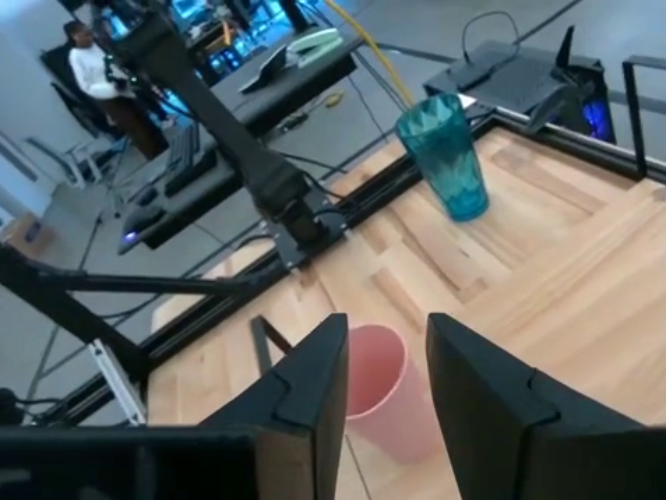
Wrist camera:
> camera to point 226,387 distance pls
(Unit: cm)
64 cm
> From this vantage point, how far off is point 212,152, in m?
1.21 m
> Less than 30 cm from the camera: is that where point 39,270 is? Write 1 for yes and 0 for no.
0
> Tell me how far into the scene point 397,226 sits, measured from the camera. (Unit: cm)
70 cm
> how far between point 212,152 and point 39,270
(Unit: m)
0.64 m
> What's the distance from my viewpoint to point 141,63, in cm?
61 cm
